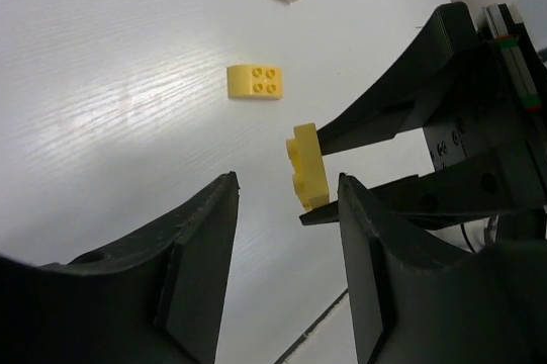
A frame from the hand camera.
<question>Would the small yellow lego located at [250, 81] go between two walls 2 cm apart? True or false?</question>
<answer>False.</answer>
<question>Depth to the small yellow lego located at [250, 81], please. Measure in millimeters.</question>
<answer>404 mm.</answer>
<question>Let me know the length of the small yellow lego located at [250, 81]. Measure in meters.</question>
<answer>0.057 m.</answer>
